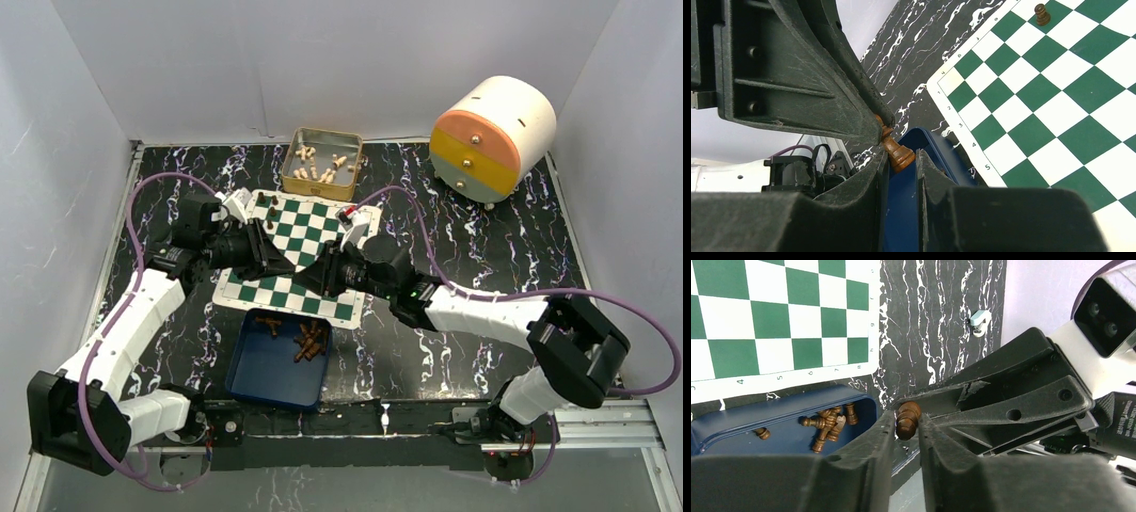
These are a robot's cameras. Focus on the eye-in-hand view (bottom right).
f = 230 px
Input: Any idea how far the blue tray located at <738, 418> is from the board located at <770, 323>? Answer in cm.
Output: 10.0 centimeters
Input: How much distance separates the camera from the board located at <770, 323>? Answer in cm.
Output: 23.6 centimeters
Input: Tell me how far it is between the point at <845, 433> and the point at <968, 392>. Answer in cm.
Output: 22.4 centimeters
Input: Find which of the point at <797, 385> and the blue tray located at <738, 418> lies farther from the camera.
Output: The point at <797, 385>
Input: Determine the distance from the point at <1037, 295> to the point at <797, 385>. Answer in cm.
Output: 67.9 centimeters
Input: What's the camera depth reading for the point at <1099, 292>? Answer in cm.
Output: 14.0 centimeters
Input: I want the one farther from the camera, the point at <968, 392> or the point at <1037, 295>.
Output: The point at <1037, 295>
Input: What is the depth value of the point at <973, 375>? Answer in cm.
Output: 17.4 centimeters
